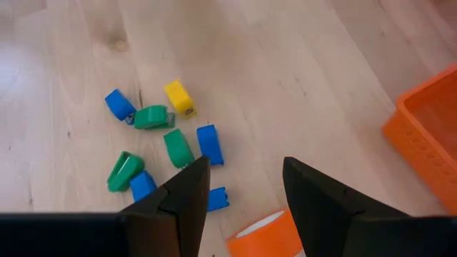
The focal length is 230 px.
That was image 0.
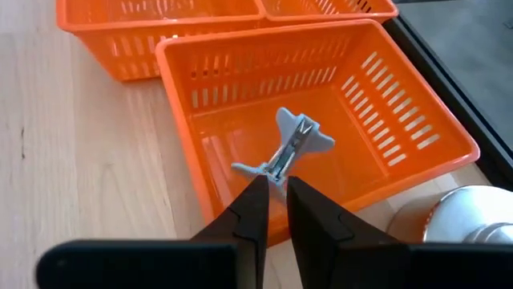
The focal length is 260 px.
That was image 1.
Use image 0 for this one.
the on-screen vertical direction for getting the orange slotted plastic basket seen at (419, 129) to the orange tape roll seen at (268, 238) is down
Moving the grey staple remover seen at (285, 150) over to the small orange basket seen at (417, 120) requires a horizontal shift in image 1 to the right.
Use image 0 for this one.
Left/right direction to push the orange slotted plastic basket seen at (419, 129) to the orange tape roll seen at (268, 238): left.
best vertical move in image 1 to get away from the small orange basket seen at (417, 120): down
